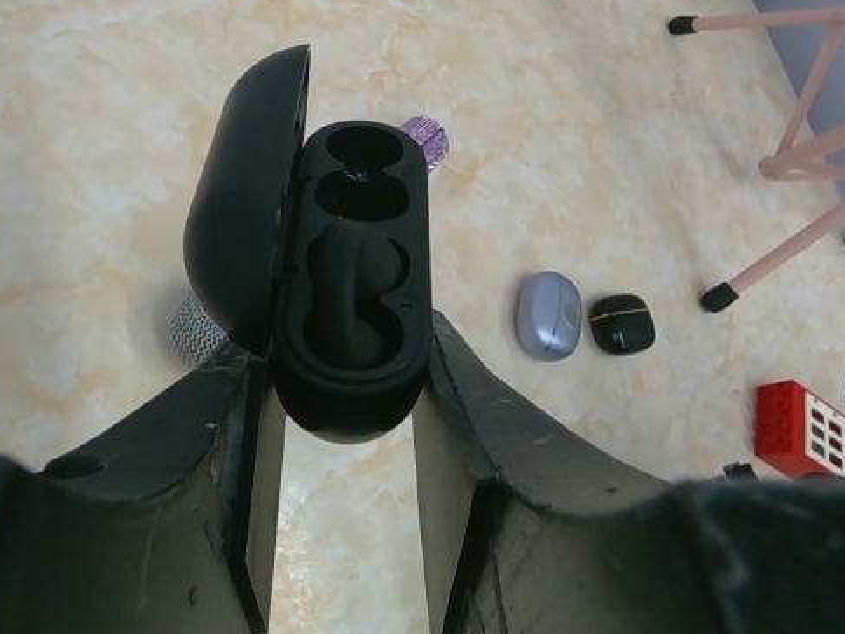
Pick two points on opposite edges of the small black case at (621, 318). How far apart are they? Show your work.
Physical span ≈ 4.3 cm
Edges: (621, 296), (621, 353)
Apparent span = 353 − 296 = 57 px
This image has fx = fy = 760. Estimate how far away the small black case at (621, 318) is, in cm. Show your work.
Distance = focal length × physical span / apparent span = 760 × 4.3 / 57 = 57.3 cm
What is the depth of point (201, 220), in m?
0.107
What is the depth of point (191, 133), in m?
0.461
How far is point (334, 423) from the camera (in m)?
0.108
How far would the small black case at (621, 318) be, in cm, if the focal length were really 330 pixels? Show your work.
Distance = focal length × physical span / apparent span = 330 × 4.3 / 57 = 24.9 cm
